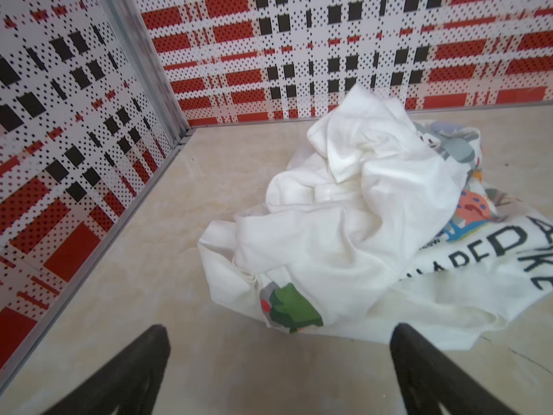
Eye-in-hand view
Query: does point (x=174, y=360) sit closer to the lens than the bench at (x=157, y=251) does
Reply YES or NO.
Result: YES
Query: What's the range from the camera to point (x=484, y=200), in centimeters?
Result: 18.7
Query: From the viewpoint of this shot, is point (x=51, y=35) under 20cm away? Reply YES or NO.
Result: NO
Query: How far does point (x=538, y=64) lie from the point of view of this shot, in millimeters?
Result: 362
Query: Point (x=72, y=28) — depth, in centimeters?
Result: 31.9
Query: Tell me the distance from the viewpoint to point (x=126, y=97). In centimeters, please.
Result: 40.6
